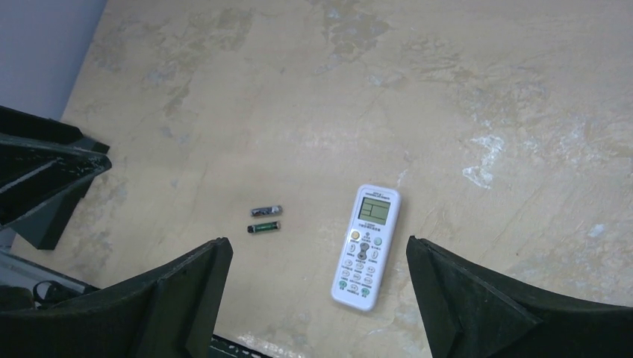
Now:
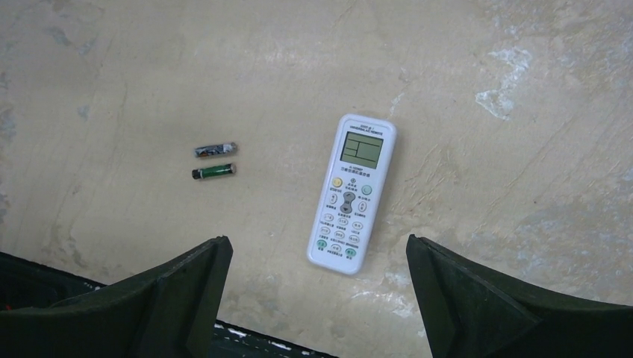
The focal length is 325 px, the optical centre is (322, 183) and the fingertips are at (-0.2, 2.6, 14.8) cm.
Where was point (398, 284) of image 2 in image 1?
[407, 323]
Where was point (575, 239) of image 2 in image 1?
[555, 286]
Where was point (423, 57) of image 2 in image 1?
[421, 143]
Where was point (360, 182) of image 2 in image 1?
[372, 235]
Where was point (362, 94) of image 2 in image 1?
[376, 170]
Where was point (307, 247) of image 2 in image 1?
[331, 287]
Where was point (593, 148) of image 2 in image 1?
[560, 210]
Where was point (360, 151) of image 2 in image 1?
[373, 212]
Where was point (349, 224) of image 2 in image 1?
[364, 268]
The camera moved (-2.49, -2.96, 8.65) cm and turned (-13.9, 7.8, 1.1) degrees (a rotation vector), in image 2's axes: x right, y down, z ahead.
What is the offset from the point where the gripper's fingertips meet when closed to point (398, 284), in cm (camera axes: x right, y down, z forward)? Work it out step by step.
Same point in image 1: (407, 323)
Lens distortion: small
Corrected for the turn = (407, 323) rotated by (13.9, -7.8, -1.1) degrees = (358, 233)
Parallax in y = 233 − 284 = -51 px
Pixels from centre = 233 − 183 = 50 px
Depth = (focal length × move down − pixels from centre × move ahead) / parallax = (325 × (-2.96) − 50 × 8.65) / (-51) = (-962 − 432.5) / (-51) = -1394.5 / (-51) = 27.3 cm
Right of the camera = (x − centre x) × depth / focal length = (398 − 322) × 27.3 / 325 = 6.4 cm
Down from the camera = (y − centre y) × depth / focal length = (284 − 183) × 27.3 / 325 = 8.5 cm
Offset = (right, down, depth) − fingertips = (6.4, 8.5, 27.3) − (-0.2, 2.6, 14.8) = (6.6, 5.9, 12.5) cm
Between the fingers? no
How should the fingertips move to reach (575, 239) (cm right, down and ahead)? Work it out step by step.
Same point in image 1: (555, 286)
Lens distortion: small
Corrected for the turn = (555, 286) rotated by (13.9, -7.8, -1.1) degrees = (487, 196)
Parallax in x = 487 − 575 = -88 px
Pixels from centre = 487 − 322 = 165 px
Depth = (focal length × move right − pixels from centre × move ahead) / parallax = (325 × (-2.49) − 165 × 8.65) / (-88) = (-809.25 − 1427.25) / (-88) = -2236.5 / (-88) = 25.4 cm
Right of the camera ≈ 20.0 cm
Down from the camera ≈ 4.5 cm
Offset = (right, down, depth) − fingertips = (20.0, 4.5, 25.4) − (-0.2, 2.6, 14.8) = (20.2, 1.9, 10.6) cm
Between the fingers? no
